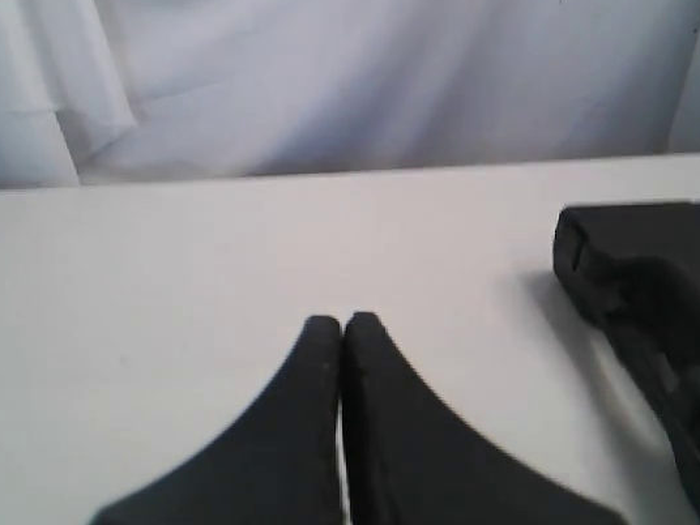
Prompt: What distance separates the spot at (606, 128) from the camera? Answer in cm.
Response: 87.5 cm, roughly.

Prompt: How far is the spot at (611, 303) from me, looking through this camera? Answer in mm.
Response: Its depth is about 414 mm.

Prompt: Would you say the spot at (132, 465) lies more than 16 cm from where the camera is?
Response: yes

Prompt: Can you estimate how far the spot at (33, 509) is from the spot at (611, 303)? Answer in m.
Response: Roughly 0.355 m in a straight line.

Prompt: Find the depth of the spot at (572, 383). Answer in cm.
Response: Approximately 41.5 cm.

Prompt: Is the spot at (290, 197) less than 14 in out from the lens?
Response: no

